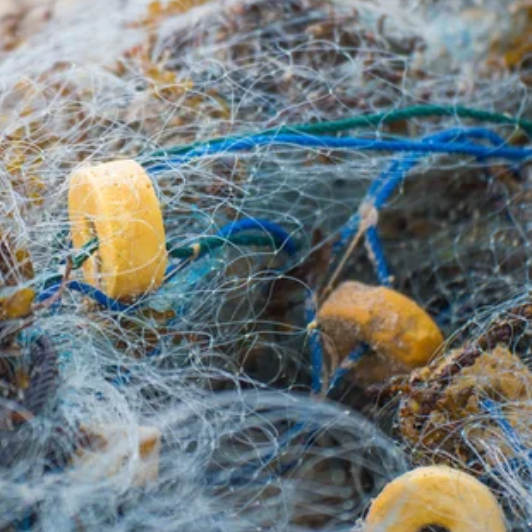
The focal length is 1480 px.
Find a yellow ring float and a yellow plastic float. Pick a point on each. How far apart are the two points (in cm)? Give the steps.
Yellow ring float: pixel (119, 227), depth ≈ 77.7 cm
Yellow plastic float: pixel (441, 512), depth ≈ 75.8 cm
Offset in the image plane ≈ 22.1 cm
Depth offset = 77.7 − 75.8 = 1.9 cm
Distance = √(offset in the image plane² + depth offset²) = √(22.1² + 1.9²) = 22.2 cm
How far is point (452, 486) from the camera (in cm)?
76.0
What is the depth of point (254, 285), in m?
0.872
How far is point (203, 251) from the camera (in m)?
0.853
